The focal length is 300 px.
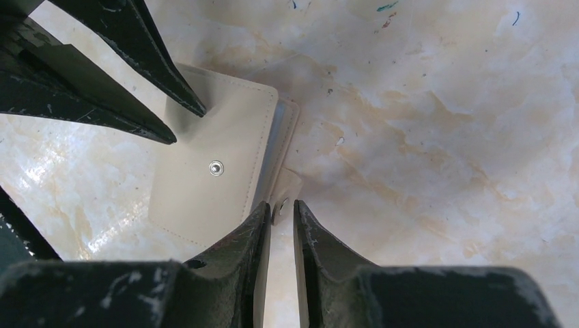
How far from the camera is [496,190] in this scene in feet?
0.558

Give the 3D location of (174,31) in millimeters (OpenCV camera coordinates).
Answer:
(-73, -86, 187)

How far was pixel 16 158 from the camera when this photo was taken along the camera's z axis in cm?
23.5

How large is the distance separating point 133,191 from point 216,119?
0.104m

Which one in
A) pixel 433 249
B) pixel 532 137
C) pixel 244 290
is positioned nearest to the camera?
pixel 244 290

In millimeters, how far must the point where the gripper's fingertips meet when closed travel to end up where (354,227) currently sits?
65

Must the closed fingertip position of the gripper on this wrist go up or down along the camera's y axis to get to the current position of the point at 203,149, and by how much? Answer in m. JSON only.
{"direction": "up", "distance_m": 0.030}

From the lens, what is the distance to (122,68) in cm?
20.0

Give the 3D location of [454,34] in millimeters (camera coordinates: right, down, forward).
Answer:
(89, -71, 157)

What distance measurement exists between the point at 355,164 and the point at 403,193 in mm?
34

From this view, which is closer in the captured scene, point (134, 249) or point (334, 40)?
point (334, 40)

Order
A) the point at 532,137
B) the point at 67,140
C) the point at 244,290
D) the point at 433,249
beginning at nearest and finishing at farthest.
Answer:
the point at 244,290, the point at 532,137, the point at 433,249, the point at 67,140

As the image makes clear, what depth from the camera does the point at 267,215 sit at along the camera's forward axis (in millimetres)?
127

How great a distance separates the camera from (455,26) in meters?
0.156

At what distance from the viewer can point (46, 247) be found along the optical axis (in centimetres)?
25.1

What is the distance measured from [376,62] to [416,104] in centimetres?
3.3

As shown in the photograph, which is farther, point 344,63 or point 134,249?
point 134,249

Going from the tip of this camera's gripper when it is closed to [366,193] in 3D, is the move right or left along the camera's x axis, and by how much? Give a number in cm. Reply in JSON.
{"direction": "right", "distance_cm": 5.2}

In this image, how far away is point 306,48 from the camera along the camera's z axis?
0.569 feet

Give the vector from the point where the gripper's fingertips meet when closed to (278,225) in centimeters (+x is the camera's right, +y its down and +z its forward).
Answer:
(-0.4, 2.0, 5.3)

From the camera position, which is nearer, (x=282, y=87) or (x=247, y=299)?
(x=247, y=299)

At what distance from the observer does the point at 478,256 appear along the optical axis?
7.09 inches

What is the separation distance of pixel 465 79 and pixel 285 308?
0.190 metres

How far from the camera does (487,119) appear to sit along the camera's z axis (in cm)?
16.3

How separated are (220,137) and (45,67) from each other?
82 millimetres

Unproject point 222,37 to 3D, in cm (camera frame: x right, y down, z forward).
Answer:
(-4.1, -8.0, 18.2)

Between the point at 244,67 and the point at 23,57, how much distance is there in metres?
0.107
